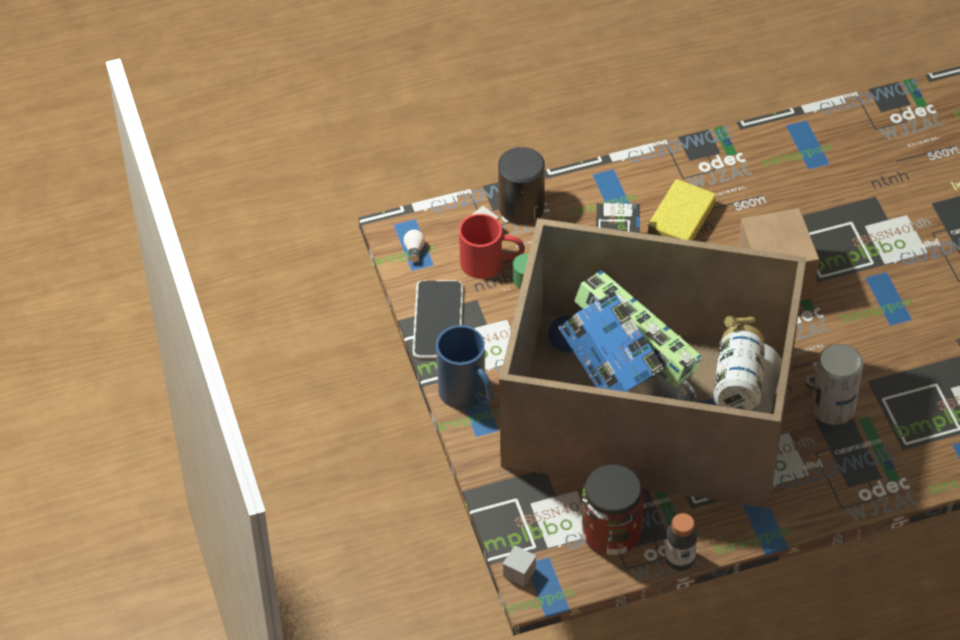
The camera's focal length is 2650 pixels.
(1) Which is farther away in this picture, the jar @ 740,368 or pixel 179,41?
[A] the jar @ 740,368
[B] pixel 179,41
Solution: [B]
(2) Let me check the distance from the jar @ 740,368 to the box @ 610,345.
[A] 38 cm
[B] 9 cm
[C] 19 cm
Solution: [C]
(3) Depth to the box @ 610,345, please.
[A] 378 cm
[B] 694 cm
Solution: [A]
